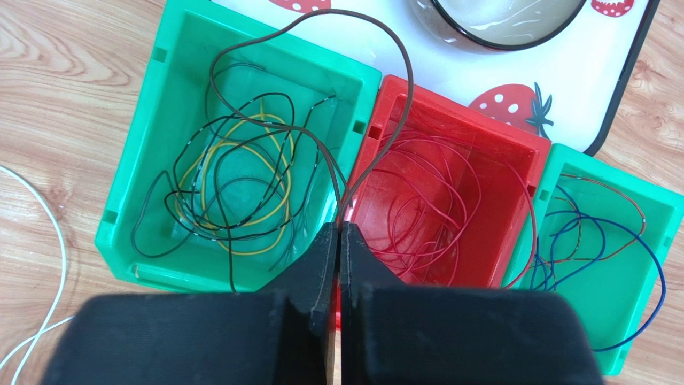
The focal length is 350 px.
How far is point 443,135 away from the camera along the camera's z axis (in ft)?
0.877

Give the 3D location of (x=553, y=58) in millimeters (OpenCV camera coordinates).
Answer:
(188, -116, 297)

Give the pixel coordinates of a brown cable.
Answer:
(411,84)

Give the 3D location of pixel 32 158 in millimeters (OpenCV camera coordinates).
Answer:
(-215, -23, 240)

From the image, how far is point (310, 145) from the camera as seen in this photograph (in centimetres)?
26.9

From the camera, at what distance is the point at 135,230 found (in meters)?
0.201

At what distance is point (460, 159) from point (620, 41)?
18.1 cm

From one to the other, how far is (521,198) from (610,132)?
17.8 centimetres

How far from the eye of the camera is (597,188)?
0.261 meters

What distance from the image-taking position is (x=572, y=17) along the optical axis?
227 millimetres

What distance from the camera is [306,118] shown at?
0.872 feet

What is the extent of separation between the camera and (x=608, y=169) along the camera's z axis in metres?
0.229

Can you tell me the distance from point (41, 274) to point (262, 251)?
160mm

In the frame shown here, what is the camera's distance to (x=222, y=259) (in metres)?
0.261

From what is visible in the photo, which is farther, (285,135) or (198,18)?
(285,135)

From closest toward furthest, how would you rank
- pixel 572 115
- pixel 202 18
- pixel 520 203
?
pixel 202 18, pixel 520 203, pixel 572 115

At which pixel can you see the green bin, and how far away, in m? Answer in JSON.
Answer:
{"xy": [129, 185], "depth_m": 0.180}

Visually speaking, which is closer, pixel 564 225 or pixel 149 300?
pixel 149 300

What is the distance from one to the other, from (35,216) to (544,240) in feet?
1.365
